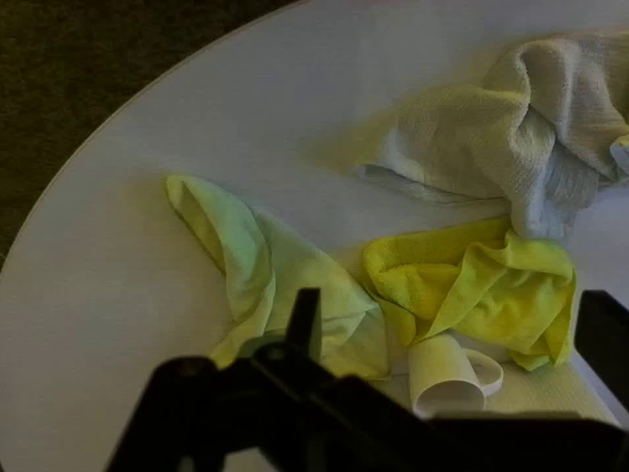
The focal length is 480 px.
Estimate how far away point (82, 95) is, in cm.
117.9
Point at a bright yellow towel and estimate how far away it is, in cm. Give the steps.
Pixel: (478, 280)
Endpoints: (370, 282), (572, 298)
Span in the image = √((572 - 370)² + (298 - 282)²) = 203 px
Real span ≈ 24.5 cm
Depth = focal length × real span / span in the image = 480 × 24.5 / 203 = 57.9 cm
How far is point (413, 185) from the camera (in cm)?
51.9
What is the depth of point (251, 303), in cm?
55.2
